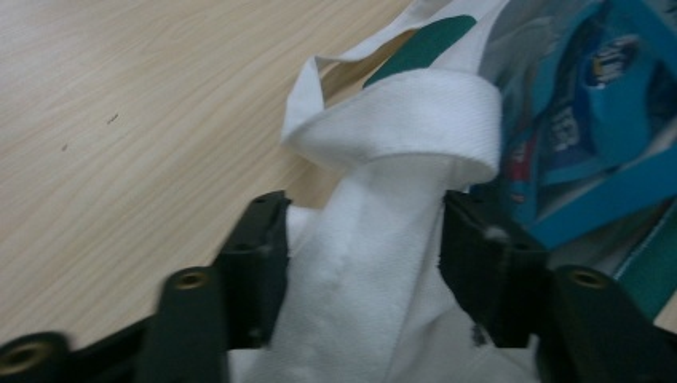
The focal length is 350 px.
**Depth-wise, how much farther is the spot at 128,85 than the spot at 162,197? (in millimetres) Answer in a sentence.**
Behind the spot at 162,197, at a greater camera distance, sits the spot at 128,85, by 38 millimetres.

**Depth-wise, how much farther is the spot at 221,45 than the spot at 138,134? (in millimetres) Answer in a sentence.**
Behind the spot at 138,134, at a greater camera distance, sits the spot at 221,45, by 42 millimetres.

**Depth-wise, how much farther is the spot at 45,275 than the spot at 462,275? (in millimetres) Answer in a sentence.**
Behind the spot at 462,275, at a greater camera distance, sits the spot at 45,275, by 99 millimetres.

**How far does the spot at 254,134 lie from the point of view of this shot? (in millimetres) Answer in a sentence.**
The spot at 254,134 appears at a camera distance of 239 millimetres.

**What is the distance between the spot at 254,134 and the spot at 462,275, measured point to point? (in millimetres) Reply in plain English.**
Straight-line distance, the spot at 254,134 to the spot at 462,275: 183 millimetres.

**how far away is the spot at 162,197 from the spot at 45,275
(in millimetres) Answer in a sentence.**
A straight line from the spot at 45,275 to the spot at 162,197 would be 73 millimetres long.

